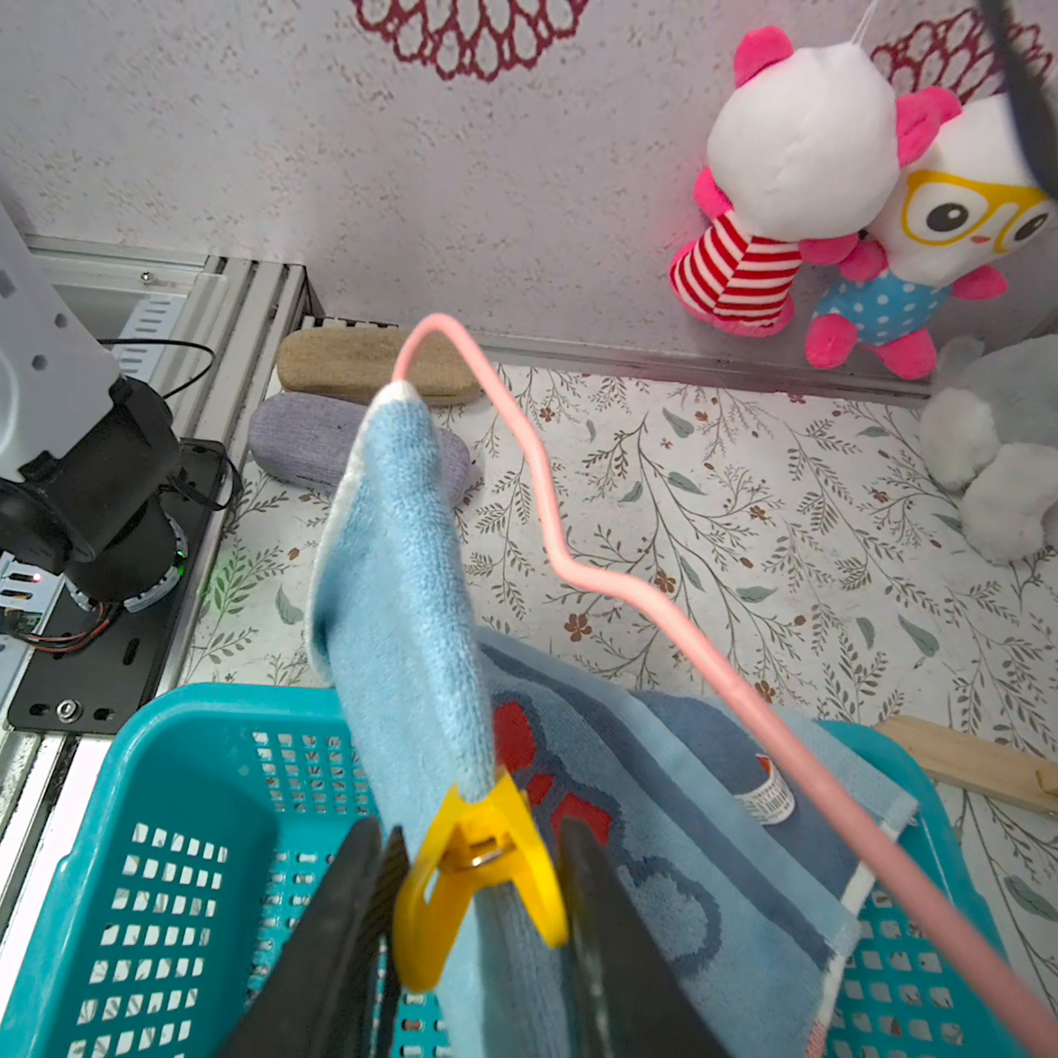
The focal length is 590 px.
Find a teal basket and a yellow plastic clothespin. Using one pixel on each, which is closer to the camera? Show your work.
Teal basket: at (232, 791), depth: about 28.5 cm
Yellow plastic clothespin: at (502, 857), depth: about 8.8 cm
Depths: 8.8 < 28.5
Closer: yellow plastic clothespin
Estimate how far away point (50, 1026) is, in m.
0.192
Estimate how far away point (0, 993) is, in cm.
27.7
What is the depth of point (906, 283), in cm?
46.9
